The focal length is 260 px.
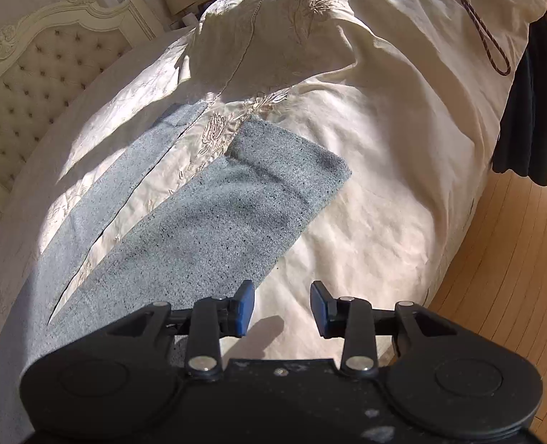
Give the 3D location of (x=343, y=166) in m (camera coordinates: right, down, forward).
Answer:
(0.059, -0.047, 0.216)

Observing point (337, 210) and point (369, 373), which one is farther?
point (337, 210)

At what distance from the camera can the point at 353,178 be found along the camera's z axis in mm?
220

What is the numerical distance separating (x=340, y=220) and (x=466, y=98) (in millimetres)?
191

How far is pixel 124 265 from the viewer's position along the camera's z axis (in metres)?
0.246

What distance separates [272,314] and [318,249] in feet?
0.201

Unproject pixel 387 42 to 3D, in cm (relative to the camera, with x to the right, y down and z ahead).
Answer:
(11.7, -18.7, 21.3)

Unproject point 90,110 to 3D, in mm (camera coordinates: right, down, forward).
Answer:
(-921, -552, 1020)

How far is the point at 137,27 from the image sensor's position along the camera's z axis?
134.6 centimetres

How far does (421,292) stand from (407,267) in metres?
0.027

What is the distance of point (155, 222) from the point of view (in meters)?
0.250

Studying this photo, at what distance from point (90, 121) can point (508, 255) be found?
165.5cm

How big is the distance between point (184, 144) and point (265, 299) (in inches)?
9.88

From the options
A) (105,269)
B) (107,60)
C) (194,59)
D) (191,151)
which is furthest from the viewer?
(107,60)

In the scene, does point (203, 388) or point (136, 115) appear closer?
point (203, 388)

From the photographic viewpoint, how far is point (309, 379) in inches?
2.06

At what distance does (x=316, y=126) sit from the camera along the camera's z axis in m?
0.237

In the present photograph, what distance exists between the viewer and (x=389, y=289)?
181mm

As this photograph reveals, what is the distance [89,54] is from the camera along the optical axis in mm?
1208

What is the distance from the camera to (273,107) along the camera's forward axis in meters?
0.270

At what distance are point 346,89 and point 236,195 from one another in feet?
0.511

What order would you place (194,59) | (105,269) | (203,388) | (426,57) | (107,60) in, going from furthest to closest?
(107,60)
(194,59)
(105,269)
(426,57)
(203,388)

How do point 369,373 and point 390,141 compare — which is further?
point 390,141
